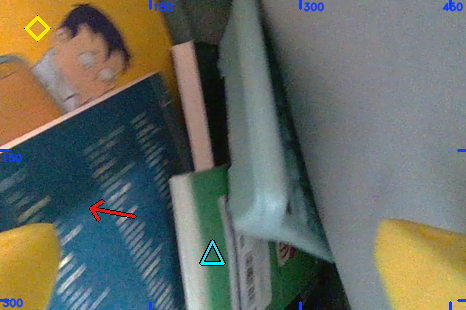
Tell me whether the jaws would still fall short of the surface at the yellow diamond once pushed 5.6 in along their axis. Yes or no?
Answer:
no
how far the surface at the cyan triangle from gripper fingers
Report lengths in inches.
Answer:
3 in
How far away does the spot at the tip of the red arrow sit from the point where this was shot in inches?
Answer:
6 in
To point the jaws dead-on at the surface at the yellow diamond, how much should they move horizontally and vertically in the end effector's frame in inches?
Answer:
3 in left, 2 in up
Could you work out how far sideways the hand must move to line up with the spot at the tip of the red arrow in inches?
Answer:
2 in left
